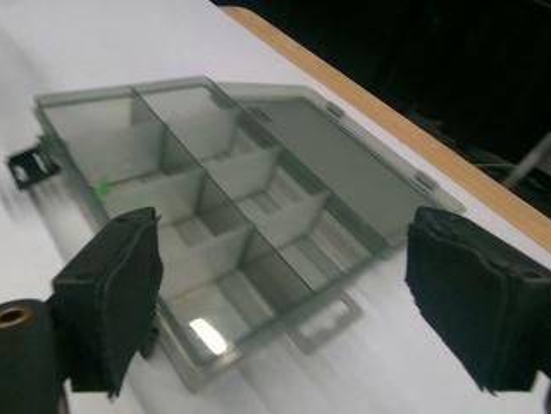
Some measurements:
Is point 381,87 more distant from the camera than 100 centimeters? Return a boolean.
true
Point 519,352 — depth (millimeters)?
approximately 69 millimeters
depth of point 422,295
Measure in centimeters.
approximately 9.1 centimeters
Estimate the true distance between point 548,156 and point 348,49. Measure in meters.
approximately 0.832 meters
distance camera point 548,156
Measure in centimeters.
approximately 143.0 centimeters
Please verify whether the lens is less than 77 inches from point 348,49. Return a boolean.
true
